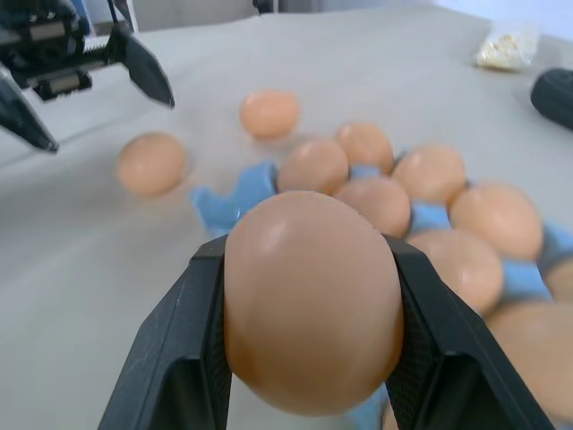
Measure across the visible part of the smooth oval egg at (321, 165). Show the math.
Physical size ≈ 4.0 cm
Opposite edges: (282, 164), (349, 167)
Size in pixels = √((349 - 282)² + (167 - 164)²) = 67 px
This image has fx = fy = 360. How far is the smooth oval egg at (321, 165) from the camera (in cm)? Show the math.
Distance from the camera = focal length × physical size / size in pixels = 360 × 4.0 / 67 = 21.5 cm
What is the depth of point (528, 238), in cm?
15.9
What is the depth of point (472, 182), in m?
0.263
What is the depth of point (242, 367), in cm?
6.7
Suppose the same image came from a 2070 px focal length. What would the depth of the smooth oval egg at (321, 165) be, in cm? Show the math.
Distance from the camera = focal length × physical size / size in pixels = 2070 × 4.0 / 67 = 123.6 cm
